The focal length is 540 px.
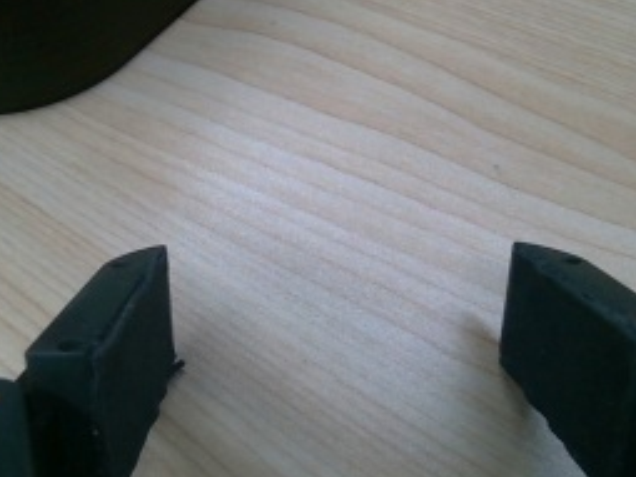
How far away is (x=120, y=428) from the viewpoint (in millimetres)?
66

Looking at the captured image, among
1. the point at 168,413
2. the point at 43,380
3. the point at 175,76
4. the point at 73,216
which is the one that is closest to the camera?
the point at 43,380

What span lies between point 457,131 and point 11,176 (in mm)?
110

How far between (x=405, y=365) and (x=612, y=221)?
0.06 metres

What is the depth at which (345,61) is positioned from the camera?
0.492ft

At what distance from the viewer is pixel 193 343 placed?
0.11 meters

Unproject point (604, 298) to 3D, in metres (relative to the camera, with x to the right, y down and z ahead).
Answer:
(0.037, 0.008, 0.072)

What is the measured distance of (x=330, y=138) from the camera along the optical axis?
0.444 ft

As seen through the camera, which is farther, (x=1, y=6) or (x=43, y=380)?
(x=1, y=6)

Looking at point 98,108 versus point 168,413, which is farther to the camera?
point 98,108

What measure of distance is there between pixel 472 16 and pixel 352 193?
75mm

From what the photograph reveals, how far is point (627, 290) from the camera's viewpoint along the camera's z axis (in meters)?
0.07

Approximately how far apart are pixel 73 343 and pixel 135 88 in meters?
0.10

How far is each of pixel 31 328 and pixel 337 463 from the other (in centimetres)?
6.6

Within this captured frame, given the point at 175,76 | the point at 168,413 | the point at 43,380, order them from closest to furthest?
the point at 43,380, the point at 168,413, the point at 175,76

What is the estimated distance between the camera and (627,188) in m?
0.13

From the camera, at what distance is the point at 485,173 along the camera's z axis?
131mm

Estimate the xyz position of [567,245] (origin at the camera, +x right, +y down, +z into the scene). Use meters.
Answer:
(0.055, 0.002, 0.122)

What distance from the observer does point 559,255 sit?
8.7 centimetres

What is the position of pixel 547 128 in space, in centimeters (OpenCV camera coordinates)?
(5.8, -2.8, 14.0)

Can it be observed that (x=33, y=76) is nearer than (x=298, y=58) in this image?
Yes

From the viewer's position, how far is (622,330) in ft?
0.22
